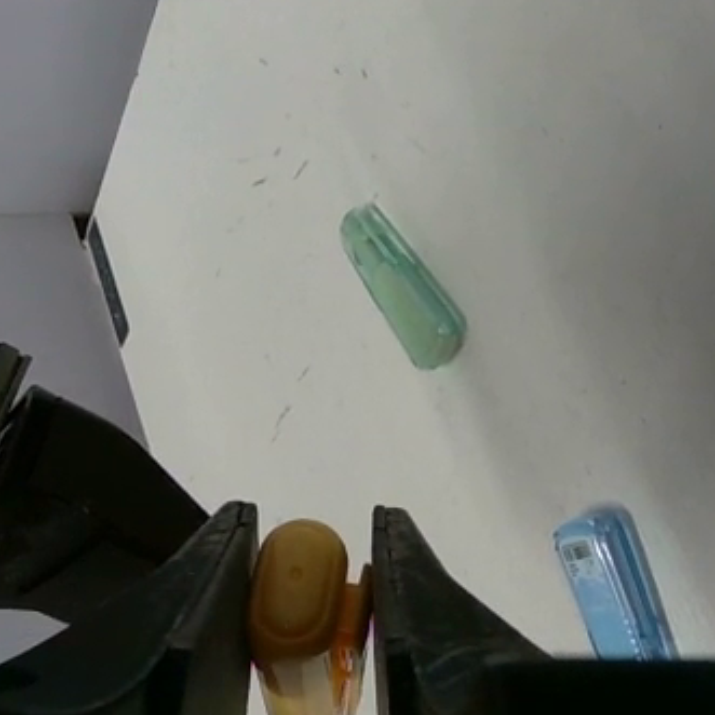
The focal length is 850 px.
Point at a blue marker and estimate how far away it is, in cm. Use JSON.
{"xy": [601, 549], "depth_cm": 28.1}
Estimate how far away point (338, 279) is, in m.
0.41
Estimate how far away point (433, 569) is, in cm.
11.0
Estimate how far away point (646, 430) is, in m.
0.27
